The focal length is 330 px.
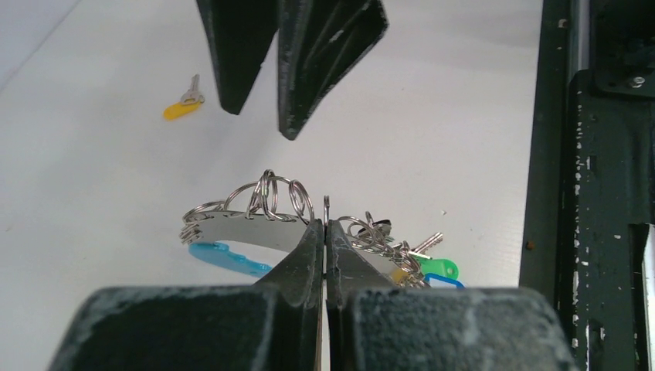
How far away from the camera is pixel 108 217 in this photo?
14.20 inches

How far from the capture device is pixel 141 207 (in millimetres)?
360

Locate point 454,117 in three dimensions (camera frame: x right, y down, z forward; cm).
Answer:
(13.3, -7.7, 35.7)

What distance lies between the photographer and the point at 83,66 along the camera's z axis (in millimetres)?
476

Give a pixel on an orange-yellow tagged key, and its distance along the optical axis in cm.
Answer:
(179, 107), 41.6 cm

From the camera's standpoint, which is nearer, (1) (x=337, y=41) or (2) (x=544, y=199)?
(1) (x=337, y=41)

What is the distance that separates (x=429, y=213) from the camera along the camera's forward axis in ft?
1.03

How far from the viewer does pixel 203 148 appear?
384 millimetres

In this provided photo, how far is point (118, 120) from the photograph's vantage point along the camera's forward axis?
0.42 m

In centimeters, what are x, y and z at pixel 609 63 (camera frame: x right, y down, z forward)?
(29.3, -13.1, 34.6)

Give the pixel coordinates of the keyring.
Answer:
(247, 230)

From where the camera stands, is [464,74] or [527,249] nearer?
[527,249]

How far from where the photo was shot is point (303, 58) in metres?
0.15

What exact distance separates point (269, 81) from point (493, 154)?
27.1cm

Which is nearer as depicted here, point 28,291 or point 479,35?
point 28,291

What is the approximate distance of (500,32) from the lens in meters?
0.40

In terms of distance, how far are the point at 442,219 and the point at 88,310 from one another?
1.005 feet

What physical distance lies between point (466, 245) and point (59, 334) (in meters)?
0.39

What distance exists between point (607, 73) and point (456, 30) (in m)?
0.17
